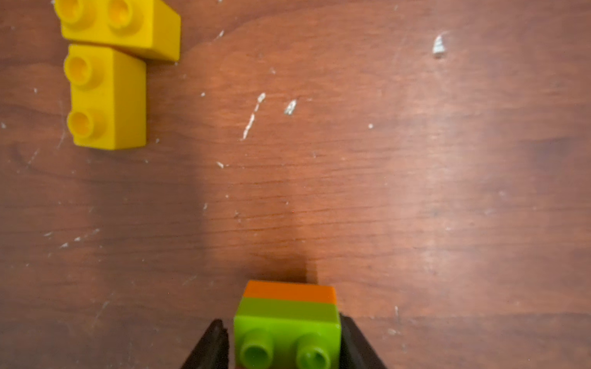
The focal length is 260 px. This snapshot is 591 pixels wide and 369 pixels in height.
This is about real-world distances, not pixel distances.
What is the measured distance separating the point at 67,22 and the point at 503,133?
150mm

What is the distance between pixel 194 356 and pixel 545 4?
15.3 centimetres

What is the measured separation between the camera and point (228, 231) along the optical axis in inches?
4.47

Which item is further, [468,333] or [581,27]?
[468,333]

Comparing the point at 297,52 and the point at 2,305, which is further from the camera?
the point at 2,305

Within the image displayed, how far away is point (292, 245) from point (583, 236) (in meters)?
0.113

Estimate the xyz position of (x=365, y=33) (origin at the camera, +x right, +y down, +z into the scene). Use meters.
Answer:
(0.025, -0.051, 0.095)

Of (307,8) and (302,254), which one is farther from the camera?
(302,254)

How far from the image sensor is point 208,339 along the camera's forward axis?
79 mm

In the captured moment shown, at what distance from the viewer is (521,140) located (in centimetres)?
10.0

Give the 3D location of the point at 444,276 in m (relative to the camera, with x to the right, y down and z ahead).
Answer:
(0.062, 0.036, 0.113)

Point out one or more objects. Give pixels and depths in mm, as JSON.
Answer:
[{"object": "carrot", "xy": [286, 335], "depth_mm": 80}]

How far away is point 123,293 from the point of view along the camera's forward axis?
124 mm

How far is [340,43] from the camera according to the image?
95mm

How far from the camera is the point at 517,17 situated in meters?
0.092

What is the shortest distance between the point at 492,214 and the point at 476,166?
0.020 m

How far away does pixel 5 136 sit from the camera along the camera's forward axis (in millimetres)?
110

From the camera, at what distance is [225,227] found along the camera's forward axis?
113 mm
